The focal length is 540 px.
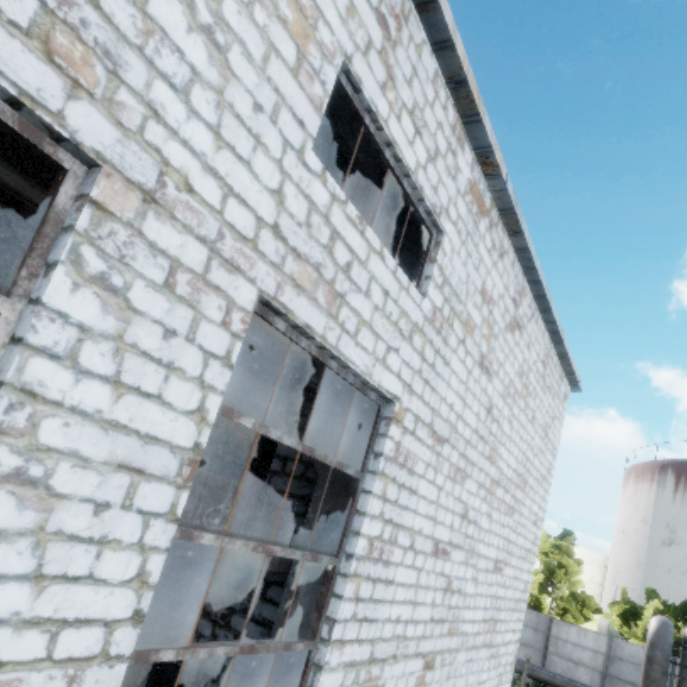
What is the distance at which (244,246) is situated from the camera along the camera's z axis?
451 centimetres

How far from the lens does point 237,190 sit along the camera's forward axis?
14.5ft

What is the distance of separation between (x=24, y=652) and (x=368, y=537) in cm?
414

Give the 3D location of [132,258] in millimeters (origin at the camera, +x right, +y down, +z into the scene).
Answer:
(-1391, -548, 3657)

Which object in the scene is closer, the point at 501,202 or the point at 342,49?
the point at 342,49

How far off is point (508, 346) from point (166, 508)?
8.20 metres

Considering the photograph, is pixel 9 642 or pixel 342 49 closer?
pixel 9 642

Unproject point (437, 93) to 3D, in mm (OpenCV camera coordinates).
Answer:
(1203, -3138, 7222)

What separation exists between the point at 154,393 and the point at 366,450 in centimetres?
348

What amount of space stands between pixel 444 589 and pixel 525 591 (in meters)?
6.40

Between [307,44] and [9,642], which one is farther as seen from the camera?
[307,44]

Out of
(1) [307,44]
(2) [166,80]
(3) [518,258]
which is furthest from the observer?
(3) [518,258]

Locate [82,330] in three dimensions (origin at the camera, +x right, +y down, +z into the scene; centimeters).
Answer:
(-162, -6, 338)

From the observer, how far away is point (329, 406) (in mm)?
7918

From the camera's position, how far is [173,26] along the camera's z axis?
3.85 m

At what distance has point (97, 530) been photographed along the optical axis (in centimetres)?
351

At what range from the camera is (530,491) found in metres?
13.3

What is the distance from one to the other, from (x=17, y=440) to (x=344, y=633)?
4.73 metres

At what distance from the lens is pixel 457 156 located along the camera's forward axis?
791 cm

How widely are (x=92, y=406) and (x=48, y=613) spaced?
1315 millimetres

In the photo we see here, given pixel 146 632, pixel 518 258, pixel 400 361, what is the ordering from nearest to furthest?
pixel 400 361 < pixel 146 632 < pixel 518 258

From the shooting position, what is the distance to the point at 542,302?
11921 millimetres

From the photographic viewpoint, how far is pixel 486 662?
37.6 ft
